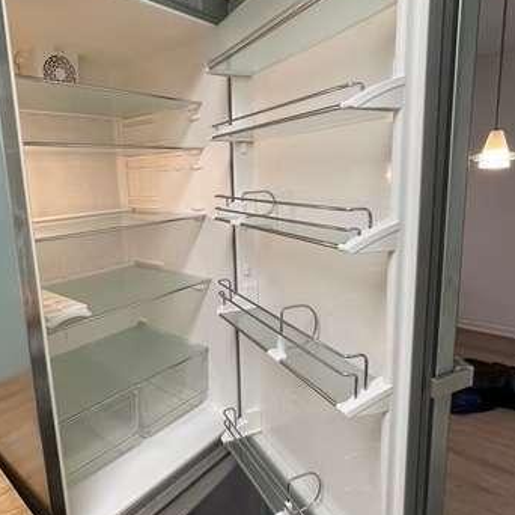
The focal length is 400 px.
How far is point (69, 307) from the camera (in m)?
0.89
